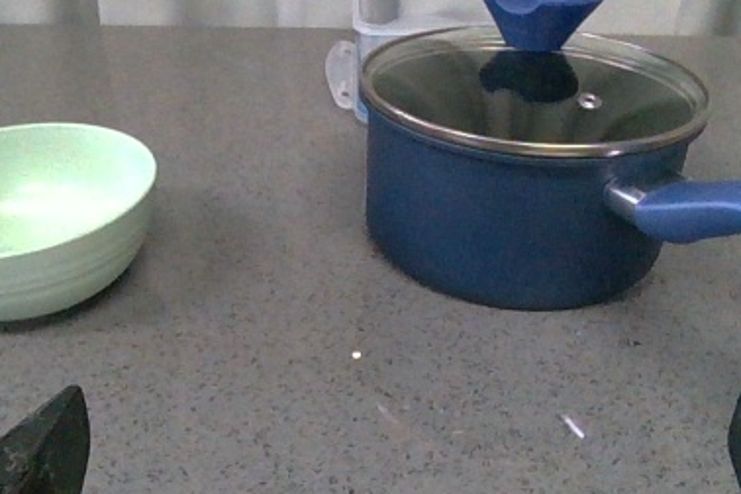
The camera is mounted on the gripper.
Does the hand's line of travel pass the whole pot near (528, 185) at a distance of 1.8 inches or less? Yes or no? no
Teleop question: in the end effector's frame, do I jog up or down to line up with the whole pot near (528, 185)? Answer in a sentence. Go down.
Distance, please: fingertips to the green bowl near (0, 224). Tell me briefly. Estimated at 14.8 inches.
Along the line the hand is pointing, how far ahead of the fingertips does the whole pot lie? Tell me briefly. 8.9 inches more.
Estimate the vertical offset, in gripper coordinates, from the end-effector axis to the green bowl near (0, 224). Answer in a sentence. Go 5.5 inches down.
